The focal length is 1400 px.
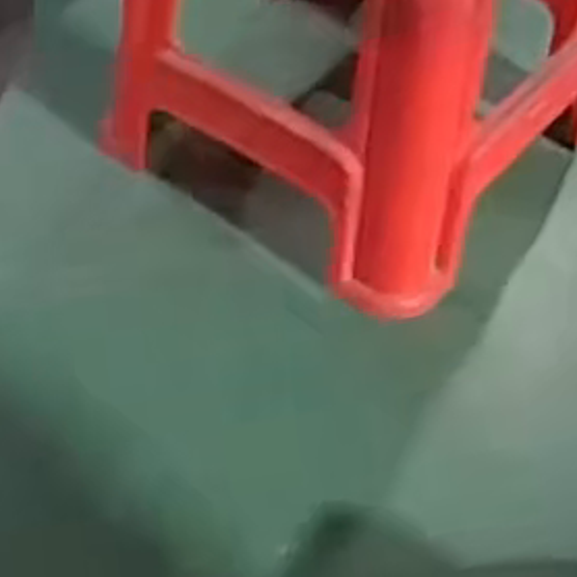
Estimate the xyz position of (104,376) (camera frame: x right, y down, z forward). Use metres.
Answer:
(-0.189, 0.091, 1.430)

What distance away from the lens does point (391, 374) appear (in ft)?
4.39

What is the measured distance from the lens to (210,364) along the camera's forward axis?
4.601 feet

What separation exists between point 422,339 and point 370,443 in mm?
112

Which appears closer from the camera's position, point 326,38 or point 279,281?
point 279,281

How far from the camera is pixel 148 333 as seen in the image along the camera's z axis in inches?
55.76

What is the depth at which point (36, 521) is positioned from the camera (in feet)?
3.69

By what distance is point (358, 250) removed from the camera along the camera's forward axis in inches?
49.86

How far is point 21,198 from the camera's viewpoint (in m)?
1.42

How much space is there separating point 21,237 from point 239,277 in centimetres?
23.6

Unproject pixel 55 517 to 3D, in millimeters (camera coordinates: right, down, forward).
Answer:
(-192, 189, 1145)

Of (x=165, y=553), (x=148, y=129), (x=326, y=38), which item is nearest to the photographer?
(x=165, y=553)

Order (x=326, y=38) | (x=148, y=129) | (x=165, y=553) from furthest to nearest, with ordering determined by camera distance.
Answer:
(x=326, y=38)
(x=148, y=129)
(x=165, y=553)

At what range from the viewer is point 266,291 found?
1375 millimetres

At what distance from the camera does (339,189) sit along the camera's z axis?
49.00 inches

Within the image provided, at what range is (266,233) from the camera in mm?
1368

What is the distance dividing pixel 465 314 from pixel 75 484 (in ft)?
1.34

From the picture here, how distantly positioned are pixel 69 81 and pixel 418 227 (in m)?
0.56

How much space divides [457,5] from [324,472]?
1.585ft

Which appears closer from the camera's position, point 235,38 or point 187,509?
point 187,509

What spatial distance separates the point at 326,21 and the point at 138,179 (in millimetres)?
328

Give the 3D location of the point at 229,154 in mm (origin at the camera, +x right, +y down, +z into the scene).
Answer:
(-57, -129, 1341)

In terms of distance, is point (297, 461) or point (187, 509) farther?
point (297, 461)
